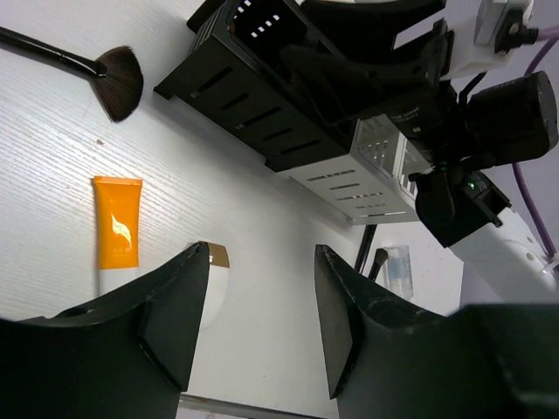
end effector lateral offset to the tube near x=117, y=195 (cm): left by 14.8
